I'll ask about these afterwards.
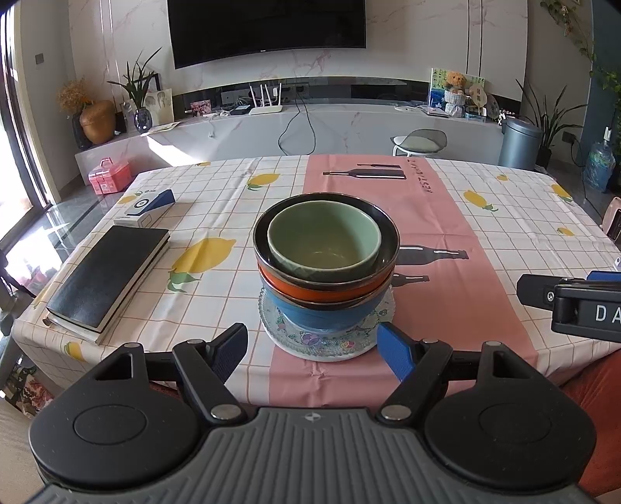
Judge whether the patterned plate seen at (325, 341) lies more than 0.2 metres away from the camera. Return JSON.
{"result": true}
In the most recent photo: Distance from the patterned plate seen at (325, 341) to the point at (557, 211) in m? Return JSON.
{"result_m": 0.6}
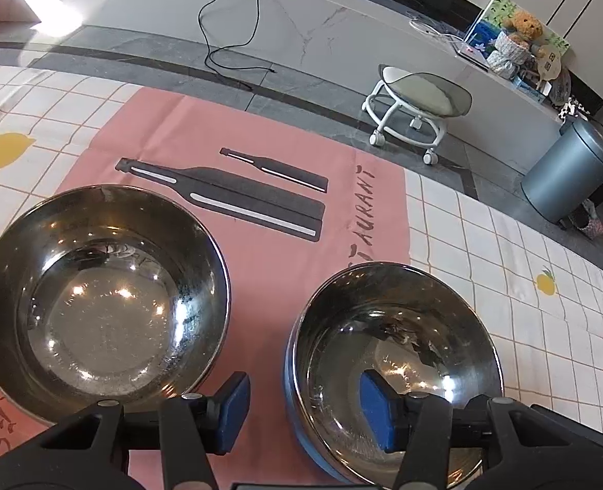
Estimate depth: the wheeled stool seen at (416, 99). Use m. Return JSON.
{"result_m": 1.1}
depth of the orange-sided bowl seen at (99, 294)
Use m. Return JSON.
{"result_m": 0.2}
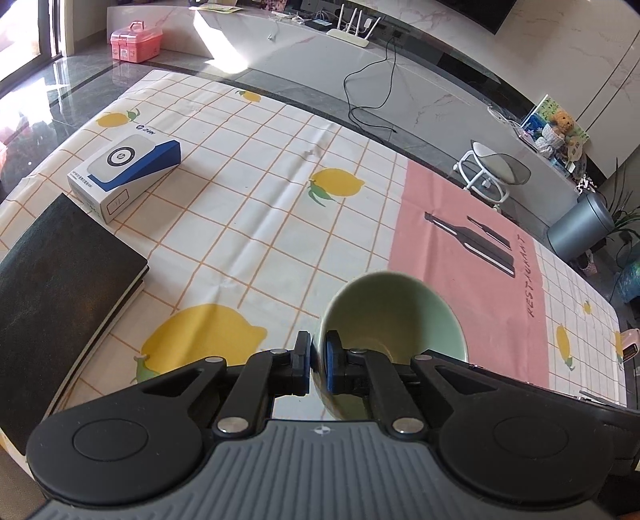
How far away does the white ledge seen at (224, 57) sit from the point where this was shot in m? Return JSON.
{"result_m": 1.3}
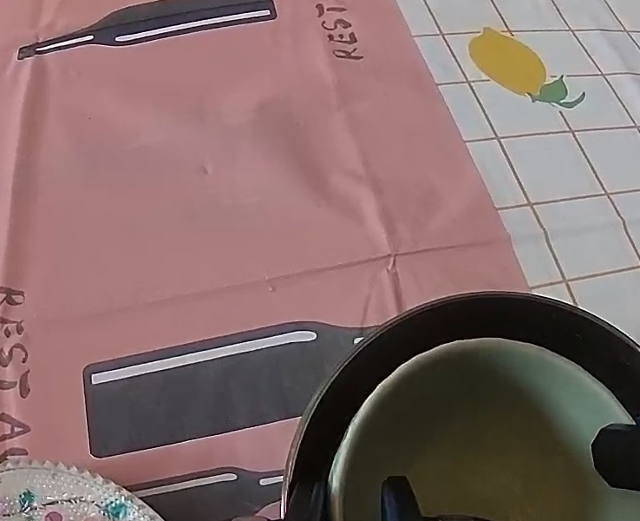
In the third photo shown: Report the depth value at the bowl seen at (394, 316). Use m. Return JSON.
{"result_m": 0.2}
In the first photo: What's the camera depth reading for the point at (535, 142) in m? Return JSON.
{"result_m": 1.2}
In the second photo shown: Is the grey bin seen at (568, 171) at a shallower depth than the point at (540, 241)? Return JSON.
{"result": false}
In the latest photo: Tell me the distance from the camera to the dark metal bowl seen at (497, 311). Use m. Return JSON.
{"result_m": 0.2}
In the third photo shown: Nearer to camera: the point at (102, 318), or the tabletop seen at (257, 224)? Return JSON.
{"result": "point at (102, 318)"}
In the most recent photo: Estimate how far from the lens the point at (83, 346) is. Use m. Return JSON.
{"result_m": 0.3}
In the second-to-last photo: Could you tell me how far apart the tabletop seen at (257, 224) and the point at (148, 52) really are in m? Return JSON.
{"result_m": 1.7}
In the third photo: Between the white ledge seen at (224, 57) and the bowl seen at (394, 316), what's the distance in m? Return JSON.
{"result_m": 1.7}
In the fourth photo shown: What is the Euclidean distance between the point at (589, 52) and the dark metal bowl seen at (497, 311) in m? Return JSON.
{"result_m": 0.3}
